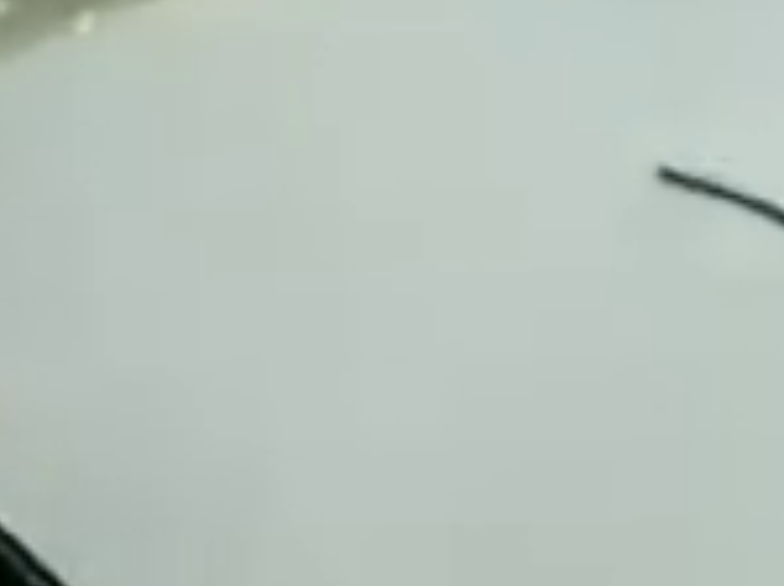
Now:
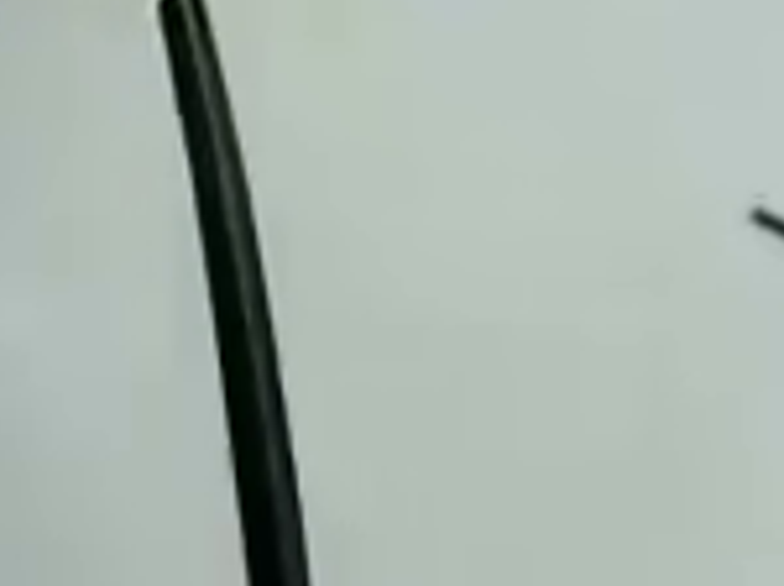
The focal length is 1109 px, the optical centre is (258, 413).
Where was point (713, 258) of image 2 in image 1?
[637, 227]
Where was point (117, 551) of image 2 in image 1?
[131, 537]
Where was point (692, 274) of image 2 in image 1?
[619, 245]
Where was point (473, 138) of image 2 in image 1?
[405, 155]
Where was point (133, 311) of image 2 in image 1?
[119, 341]
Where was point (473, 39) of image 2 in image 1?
[396, 70]
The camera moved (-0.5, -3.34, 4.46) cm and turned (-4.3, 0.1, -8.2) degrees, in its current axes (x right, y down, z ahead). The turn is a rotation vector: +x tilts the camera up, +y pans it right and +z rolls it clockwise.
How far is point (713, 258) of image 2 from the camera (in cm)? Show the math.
Same point in image 1: (637, 227)
Lens distortion: too large to triangulate
Estimated depth ≈ 44.5 cm
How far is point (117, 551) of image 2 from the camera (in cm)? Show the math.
Same point in image 1: (131, 537)
Lens distortion: small
Without the rotation = (131, 537) rotated by (4.3, -0.1, 8.2) degrees = (119, 434)
Shift in y = 434 - 551 = -117 px
Pixels from centre = 434 - 413 = 21 px
Depth = (focal length · move down - pixels from centre · move ahead) / shift = (1109 · (-3.34) - 21 · 4.46) / (-117) = (-3704.06 - 93.66) / (-117) = -3797.72 / (-117) = 32.5 cm
